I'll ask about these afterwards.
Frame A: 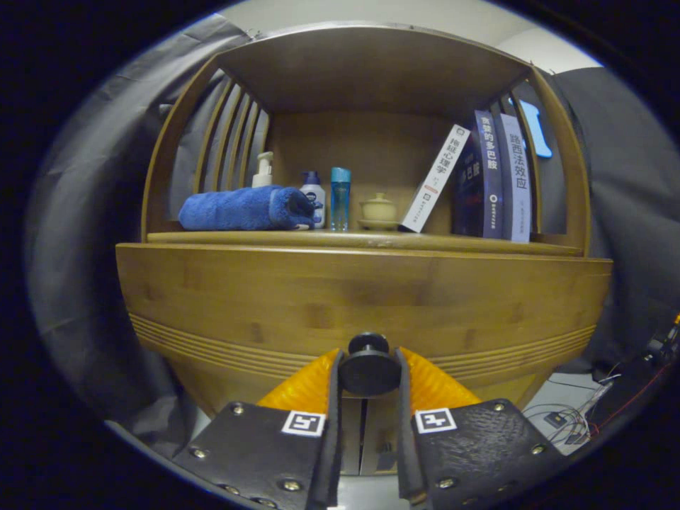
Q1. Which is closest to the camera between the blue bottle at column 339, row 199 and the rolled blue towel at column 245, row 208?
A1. the rolled blue towel

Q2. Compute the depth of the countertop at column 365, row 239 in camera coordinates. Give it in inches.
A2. 7.4 inches

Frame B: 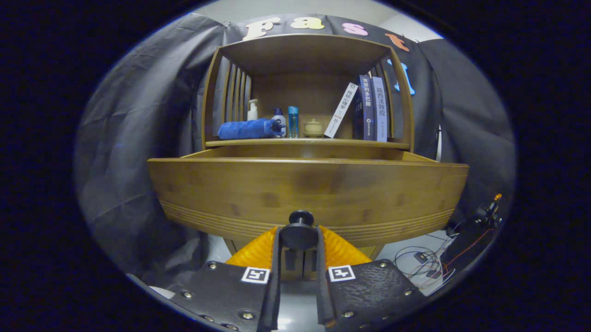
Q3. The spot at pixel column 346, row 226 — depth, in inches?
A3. 5.9 inches

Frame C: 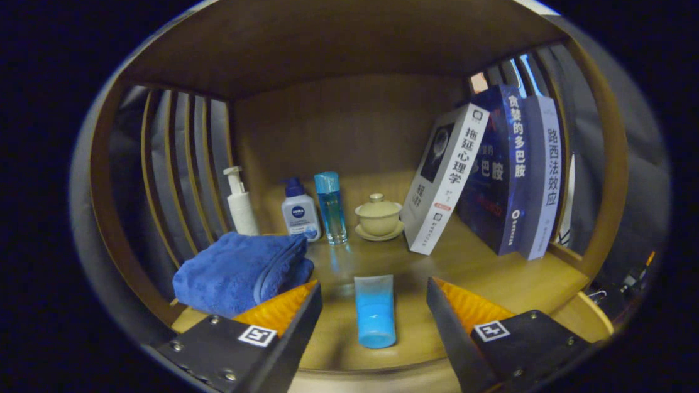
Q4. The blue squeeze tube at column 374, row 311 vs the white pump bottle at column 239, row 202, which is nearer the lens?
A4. the blue squeeze tube

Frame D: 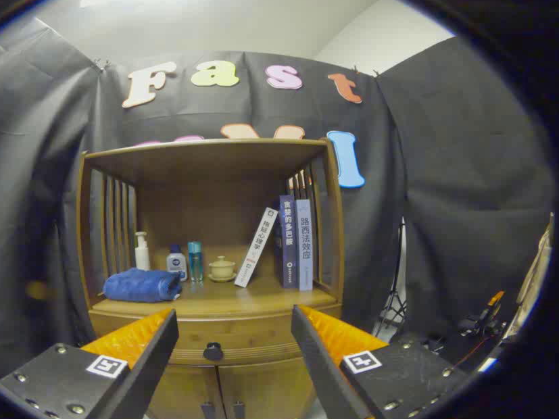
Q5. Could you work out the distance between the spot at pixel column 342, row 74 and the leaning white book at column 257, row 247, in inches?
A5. 52.9 inches

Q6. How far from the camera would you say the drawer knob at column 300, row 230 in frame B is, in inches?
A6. 4.6 inches

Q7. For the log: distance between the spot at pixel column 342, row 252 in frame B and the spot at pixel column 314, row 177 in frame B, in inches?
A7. 3.1 inches

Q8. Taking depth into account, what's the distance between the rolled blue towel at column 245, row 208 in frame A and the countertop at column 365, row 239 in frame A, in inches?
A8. 6.0 inches

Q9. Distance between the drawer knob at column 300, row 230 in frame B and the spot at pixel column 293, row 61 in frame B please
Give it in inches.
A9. 25.4 inches

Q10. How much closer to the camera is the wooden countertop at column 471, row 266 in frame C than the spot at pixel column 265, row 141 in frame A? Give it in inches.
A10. 11.2 inches

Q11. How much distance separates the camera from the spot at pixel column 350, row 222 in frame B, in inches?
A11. 5.9 inches

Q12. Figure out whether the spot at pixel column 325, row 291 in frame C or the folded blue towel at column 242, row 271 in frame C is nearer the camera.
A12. the folded blue towel at column 242, row 271 in frame C

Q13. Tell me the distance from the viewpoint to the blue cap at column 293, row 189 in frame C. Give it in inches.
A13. 13.8 inches

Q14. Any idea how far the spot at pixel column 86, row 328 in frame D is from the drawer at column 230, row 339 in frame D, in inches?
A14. 28.7 inches

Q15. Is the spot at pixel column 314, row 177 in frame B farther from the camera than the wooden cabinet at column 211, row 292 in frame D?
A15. no

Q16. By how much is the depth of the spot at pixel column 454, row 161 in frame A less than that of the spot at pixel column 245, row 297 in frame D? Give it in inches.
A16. 5.8 inches

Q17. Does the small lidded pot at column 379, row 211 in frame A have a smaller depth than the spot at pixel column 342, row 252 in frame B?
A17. no

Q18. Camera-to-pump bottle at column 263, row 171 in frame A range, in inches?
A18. 17.2 inches

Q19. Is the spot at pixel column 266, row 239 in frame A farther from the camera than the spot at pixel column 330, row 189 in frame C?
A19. no

